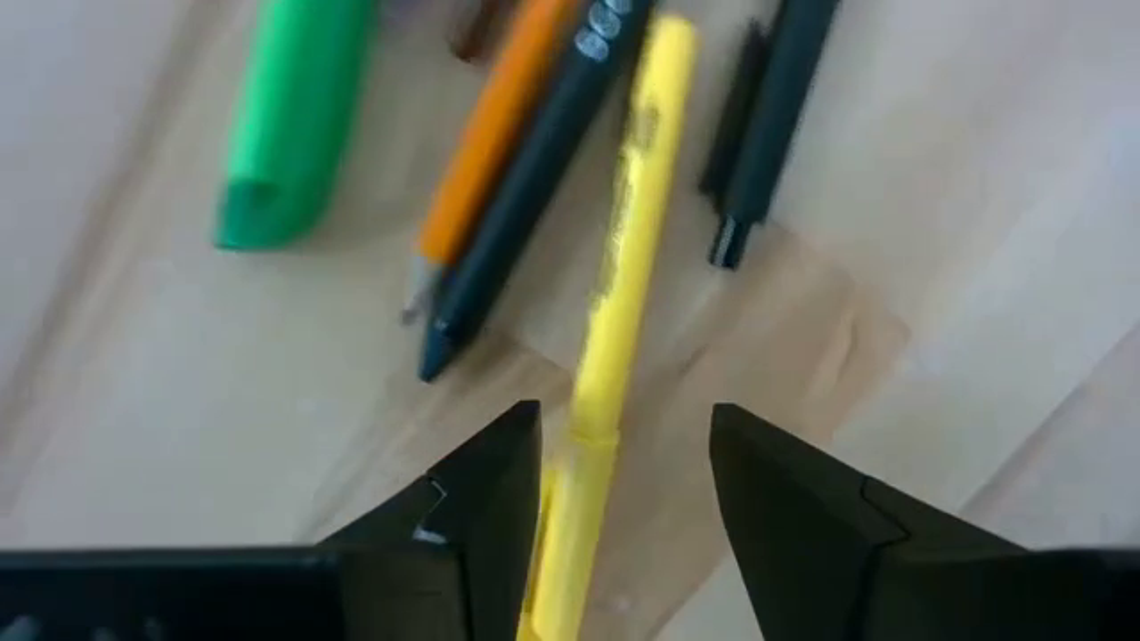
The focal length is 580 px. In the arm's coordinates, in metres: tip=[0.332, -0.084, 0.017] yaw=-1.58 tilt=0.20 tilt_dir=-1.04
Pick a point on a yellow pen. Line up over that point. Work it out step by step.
Yellow pen: at (613, 305)
Where the gripper would land: (623, 422)
Offset right in the image ≈ -0.002 m
Offset up in the image ≈ 0.023 m
Image right, in the arm's axes = (cos(yaw), sin(yaw)) = (cos(-1.58), sin(-1.58)) = (-0.009, -1.000)
Image up, in the arm's axes = (-sin(yaw), cos(yaw)) = (1.000, -0.009)
Move = offset right * image right + offset up * image up = -0.002 * (-0.009, -1.000) + 0.023 * (1.000, -0.009) = (0.023, 0.002) m
Goal = tip + move = (0.332, -0.084) + (0.023, 0.002) = (0.355, -0.082) m
Distance to move = sqrt(0.023^2 + 0.002^2) = 0.023 m
Already lined up (within 0.02 m)? 0.023 >= 0.02, so no
